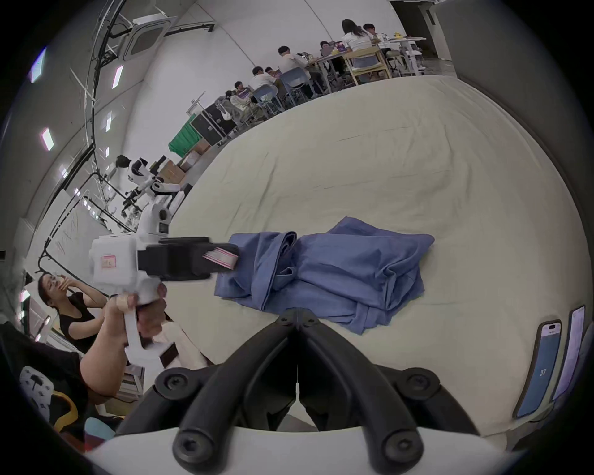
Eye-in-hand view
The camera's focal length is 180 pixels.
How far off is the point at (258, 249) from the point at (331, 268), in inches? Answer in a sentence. The vector from the point at (331, 268) to the point at (258, 249) has a length of 5.3 inches.
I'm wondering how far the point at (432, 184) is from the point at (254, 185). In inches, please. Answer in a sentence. Measured in 3D, the distance from the point at (254, 185) to the point at (432, 184) is 21.6 inches.
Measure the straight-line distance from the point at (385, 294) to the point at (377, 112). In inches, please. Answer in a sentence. The straight-line distance between the point at (385, 294) and the point at (377, 112) is 25.2 inches.
